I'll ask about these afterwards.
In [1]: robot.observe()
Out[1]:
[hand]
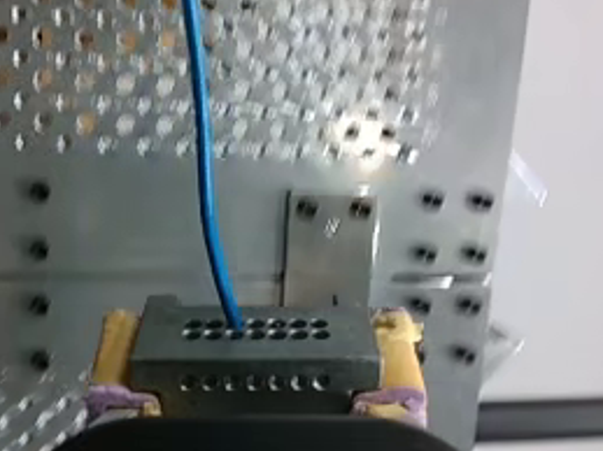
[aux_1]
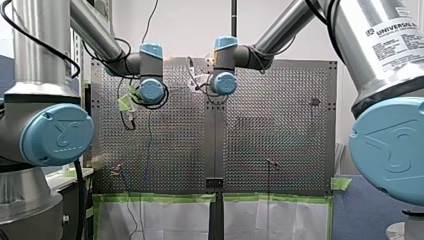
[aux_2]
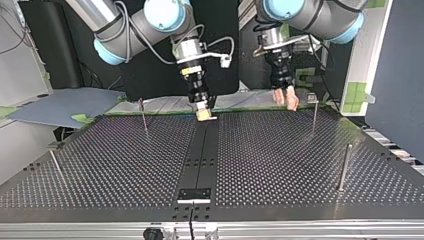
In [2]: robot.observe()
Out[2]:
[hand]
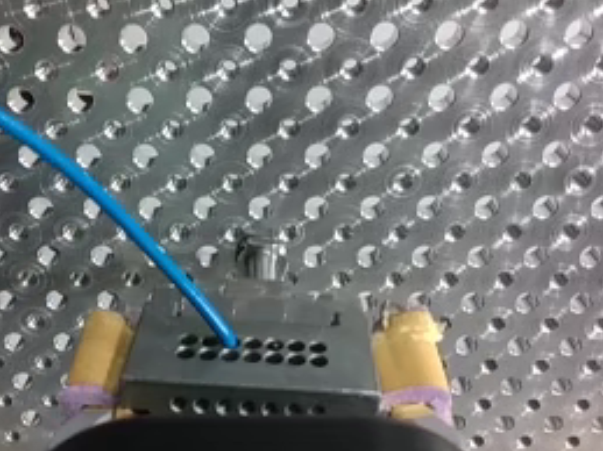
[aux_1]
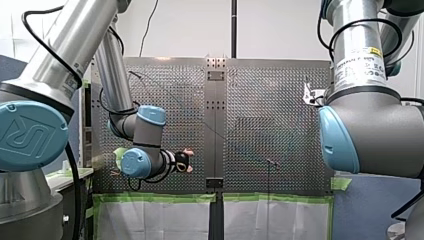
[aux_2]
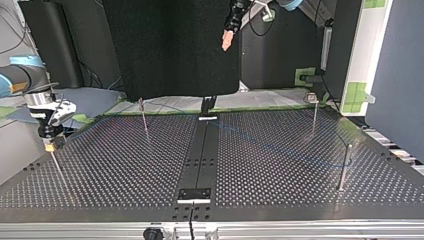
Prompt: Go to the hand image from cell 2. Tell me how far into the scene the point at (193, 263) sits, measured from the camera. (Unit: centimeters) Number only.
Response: 27.4

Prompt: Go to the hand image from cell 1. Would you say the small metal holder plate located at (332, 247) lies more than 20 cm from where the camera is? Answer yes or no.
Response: Yes

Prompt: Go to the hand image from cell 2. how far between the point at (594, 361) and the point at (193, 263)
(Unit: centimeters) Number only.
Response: 17.2

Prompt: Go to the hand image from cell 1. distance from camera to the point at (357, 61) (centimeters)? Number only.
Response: 38.0

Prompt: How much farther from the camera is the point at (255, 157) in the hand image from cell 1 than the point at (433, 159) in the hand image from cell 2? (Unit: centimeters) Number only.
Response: 11.9

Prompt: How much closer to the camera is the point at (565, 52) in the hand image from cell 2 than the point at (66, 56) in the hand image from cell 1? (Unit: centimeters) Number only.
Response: 10.2

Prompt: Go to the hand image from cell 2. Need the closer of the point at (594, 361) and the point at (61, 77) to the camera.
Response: point at (61, 77)

